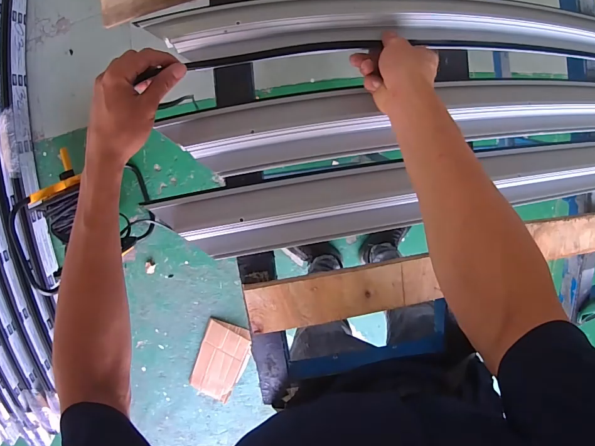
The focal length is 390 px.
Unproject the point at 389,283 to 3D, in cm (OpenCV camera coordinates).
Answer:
(12.9, 8.5, 53.0)

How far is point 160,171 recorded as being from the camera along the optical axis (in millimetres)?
1273

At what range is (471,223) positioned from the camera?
29.7 cm

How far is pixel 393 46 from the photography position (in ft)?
1.24

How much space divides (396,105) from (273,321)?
0.33 meters

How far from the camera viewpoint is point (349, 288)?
0.53 metres

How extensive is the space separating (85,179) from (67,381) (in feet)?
0.64

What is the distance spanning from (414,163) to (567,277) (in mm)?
518

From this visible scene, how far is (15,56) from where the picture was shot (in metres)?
1.03

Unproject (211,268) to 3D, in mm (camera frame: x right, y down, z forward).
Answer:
(-315, 163, 1374)

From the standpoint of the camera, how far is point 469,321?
296 millimetres

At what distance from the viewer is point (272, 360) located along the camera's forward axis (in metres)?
0.57

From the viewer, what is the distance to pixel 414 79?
1.145 feet

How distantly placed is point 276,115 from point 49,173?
1.20 meters

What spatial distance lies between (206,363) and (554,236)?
4.252ft

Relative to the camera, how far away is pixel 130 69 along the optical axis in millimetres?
352

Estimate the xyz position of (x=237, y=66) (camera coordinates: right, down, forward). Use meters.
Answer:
(-0.079, -0.195, 0.455)
